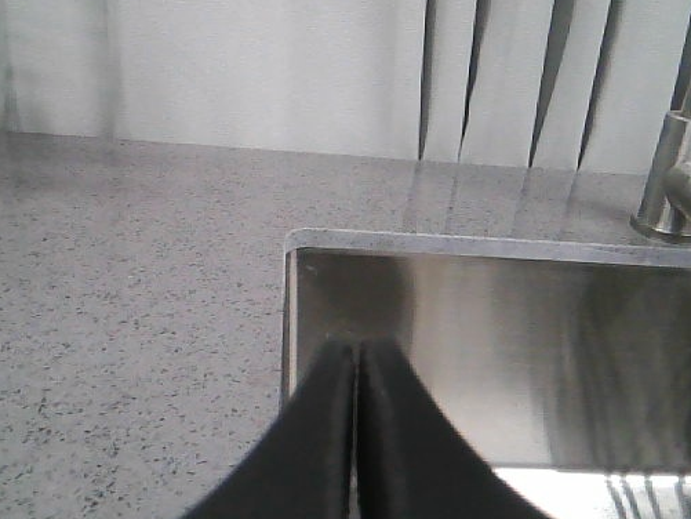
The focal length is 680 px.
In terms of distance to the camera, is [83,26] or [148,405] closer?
[148,405]

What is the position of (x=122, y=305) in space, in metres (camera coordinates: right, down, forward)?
(-0.119, 0.025, 0.367)

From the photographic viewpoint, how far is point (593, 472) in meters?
0.560

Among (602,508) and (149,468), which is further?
(602,508)

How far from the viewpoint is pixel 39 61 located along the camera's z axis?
58.7 centimetres

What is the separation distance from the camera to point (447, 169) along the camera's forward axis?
63.0cm

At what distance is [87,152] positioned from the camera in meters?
0.581

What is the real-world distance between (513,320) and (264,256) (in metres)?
0.200

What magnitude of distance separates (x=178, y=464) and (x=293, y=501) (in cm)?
21.3

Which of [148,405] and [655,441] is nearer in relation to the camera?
[148,405]

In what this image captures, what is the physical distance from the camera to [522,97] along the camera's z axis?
62.4cm

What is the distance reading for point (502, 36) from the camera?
0.599m

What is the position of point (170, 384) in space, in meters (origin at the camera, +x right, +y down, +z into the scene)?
(-0.079, 0.056, 0.311)

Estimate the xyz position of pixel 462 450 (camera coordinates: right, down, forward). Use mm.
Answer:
(14, 23, 81)

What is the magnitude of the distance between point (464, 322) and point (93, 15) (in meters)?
0.403

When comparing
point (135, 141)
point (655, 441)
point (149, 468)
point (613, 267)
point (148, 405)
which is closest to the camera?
point (149, 468)

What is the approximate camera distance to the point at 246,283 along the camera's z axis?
0.400 m

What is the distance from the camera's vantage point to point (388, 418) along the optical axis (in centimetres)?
8.8

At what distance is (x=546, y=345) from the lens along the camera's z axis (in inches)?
20.53

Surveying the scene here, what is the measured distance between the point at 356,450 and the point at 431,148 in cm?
56.5

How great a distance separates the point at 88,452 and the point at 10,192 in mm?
289

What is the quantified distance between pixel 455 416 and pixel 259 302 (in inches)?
8.96

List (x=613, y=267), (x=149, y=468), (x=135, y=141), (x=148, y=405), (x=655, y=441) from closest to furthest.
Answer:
(x=149, y=468)
(x=148, y=405)
(x=613, y=267)
(x=655, y=441)
(x=135, y=141)
